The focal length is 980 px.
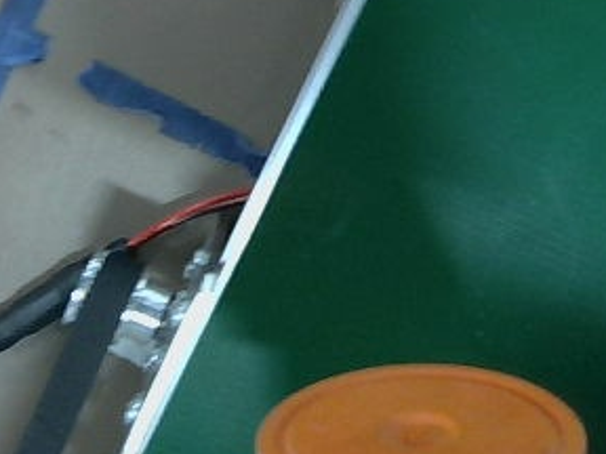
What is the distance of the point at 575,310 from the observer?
212mm

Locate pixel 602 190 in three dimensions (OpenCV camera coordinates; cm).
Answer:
(6.4, -0.8, 20.6)

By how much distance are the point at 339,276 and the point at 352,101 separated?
0.122 feet

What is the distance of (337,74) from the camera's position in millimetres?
197

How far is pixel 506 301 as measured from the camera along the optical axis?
211mm

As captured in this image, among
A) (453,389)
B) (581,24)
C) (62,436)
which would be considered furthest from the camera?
(62,436)

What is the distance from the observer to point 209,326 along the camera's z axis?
0.680ft

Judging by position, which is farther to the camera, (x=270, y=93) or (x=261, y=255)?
(x=270, y=93)

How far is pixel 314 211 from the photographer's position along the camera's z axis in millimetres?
203

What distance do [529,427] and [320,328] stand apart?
7.5cm

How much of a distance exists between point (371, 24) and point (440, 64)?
0.017m

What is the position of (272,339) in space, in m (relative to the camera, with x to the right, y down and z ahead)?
(-0.006, 0.024, 0.209)

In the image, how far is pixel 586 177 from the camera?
20.6cm

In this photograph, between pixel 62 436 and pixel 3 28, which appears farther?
pixel 3 28

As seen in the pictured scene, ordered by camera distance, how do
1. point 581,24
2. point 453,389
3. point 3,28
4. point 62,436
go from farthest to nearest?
point 3,28, point 62,436, point 581,24, point 453,389

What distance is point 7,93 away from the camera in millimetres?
265

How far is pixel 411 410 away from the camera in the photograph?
14.7 centimetres

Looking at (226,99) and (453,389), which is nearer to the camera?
(453,389)

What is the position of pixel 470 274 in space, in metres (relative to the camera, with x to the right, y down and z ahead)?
(0.036, 0.010, 0.209)

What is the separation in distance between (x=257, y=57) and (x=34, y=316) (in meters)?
0.094

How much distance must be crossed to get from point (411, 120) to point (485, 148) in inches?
0.66

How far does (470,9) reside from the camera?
196mm

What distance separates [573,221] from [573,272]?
0.011 metres
